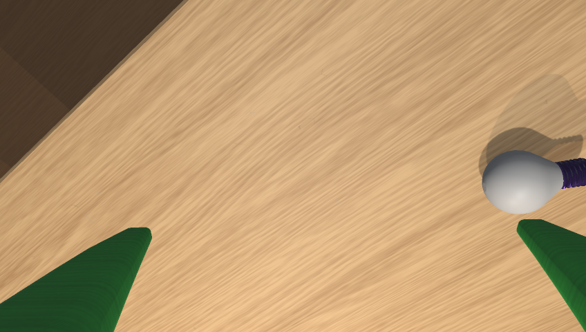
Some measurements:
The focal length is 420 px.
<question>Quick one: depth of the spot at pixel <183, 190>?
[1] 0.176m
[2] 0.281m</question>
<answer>2</answer>
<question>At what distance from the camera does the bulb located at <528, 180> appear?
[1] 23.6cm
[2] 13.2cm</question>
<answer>1</answer>
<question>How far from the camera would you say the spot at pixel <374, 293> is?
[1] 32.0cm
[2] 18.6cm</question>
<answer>1</answer>
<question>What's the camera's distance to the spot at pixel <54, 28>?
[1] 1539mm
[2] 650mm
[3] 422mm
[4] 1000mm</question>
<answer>4</answer>
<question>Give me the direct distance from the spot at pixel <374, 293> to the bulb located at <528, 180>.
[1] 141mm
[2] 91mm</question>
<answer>1</answer>
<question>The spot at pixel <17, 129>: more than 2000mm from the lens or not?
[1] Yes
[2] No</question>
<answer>2</answer>
